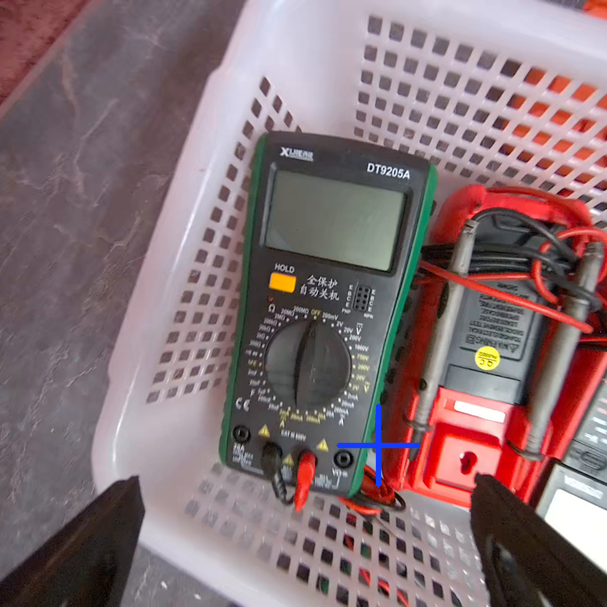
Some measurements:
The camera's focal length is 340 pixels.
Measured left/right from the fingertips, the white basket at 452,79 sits 7.2 centimetres to the right.
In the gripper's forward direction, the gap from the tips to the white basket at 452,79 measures 13.0 centimetres.
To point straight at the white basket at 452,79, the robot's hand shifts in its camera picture up.
